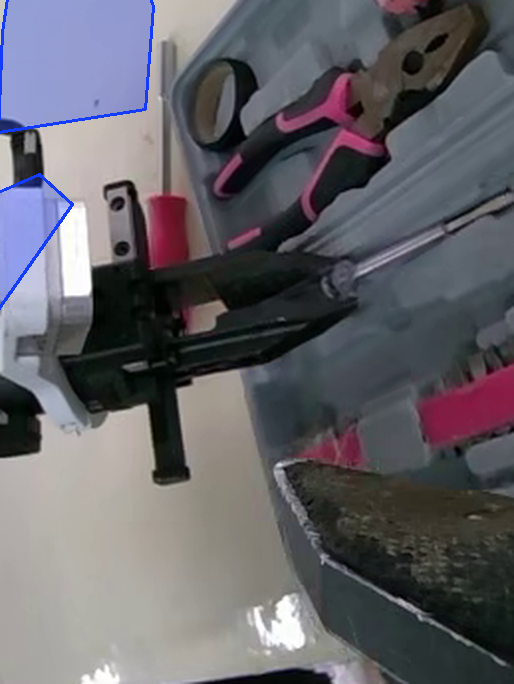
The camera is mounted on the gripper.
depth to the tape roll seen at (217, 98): 0.35 meters
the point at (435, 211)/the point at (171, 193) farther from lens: the point at (171, 193)
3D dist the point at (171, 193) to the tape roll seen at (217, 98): 0.07 meters
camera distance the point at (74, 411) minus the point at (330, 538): 0.20 meters
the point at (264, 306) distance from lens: 0.29 meters
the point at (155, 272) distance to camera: 0.29 meters
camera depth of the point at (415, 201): 0.26 meters
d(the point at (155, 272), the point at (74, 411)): 0.06 meters
